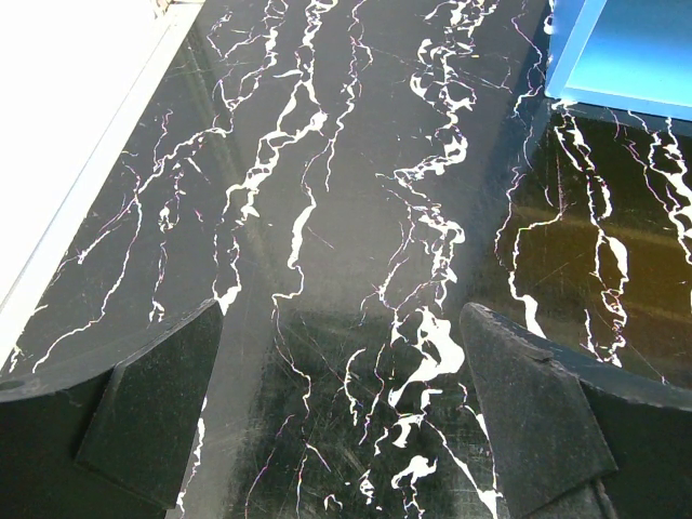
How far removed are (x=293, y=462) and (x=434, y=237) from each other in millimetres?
152

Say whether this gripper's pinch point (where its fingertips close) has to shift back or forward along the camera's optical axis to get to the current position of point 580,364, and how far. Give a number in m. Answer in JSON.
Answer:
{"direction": "back", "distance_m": 0.055}

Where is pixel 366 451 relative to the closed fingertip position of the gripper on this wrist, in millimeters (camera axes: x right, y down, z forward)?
(11, 71, 53)

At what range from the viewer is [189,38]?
0.388 metres

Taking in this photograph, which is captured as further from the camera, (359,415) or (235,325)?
(235,325)

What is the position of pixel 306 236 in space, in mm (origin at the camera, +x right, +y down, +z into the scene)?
(-26, -17, 268)

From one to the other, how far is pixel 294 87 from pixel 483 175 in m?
0.171

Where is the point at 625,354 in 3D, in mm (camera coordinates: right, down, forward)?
(148, 48, 223)

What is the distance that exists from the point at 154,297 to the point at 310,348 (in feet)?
0.329

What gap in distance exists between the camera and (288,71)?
0.356 meters

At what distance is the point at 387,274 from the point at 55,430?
201 mm

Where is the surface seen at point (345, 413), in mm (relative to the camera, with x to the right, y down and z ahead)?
(-1, 76, 212)

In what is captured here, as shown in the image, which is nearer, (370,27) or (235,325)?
(235,325)

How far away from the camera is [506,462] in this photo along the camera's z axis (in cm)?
11.0

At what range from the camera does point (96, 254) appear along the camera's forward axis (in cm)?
26.7

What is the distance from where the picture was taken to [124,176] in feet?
0.985

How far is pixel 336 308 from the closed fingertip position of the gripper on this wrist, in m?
0.093

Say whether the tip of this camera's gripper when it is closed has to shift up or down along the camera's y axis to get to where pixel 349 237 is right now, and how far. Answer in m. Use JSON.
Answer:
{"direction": "up", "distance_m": 0.036}

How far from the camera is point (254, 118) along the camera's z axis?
12.91 inches

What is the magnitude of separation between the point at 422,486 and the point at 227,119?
28.5 cm

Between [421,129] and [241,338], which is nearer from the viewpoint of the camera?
[241,338]

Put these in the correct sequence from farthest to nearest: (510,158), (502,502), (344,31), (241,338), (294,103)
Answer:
1. (344,31)
2. (294,103)
3. (510,158)
4. (241,338)
5. (502,502)

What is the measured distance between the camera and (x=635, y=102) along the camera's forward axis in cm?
31.3

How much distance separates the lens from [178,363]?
0.365ft

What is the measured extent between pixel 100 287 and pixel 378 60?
281 mm

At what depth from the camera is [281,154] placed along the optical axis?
307 mm

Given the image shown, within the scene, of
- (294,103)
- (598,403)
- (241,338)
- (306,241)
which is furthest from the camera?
(294,103)
